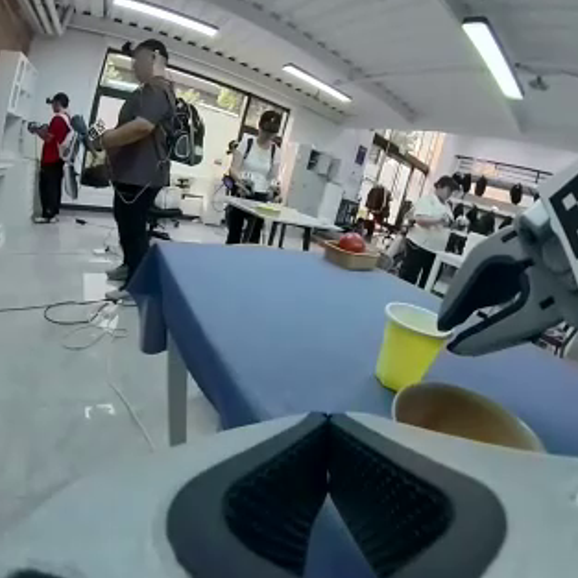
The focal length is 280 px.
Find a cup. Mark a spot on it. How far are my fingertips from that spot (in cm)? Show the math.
Where the fingertips would meet: pixel (344, 405), depth: about 11.0 cm
Cup: pixel (412, 342), depth: about 26.0 cm
Ahead = object depth - fingertip depth = 26.0 - 11.0 = 15.0 cm
Right of the fingertips: about 7.6 cm
Down from the fingertips: about 1.0 cm
Distance = sqrt(ahead^2 + right^2 + down^2) = sqrt(15.0^2 + 7.6^2 + 1.0^2) = 16.8 cm
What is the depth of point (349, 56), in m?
3.168
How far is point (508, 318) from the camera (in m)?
0.202
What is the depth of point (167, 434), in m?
0.923
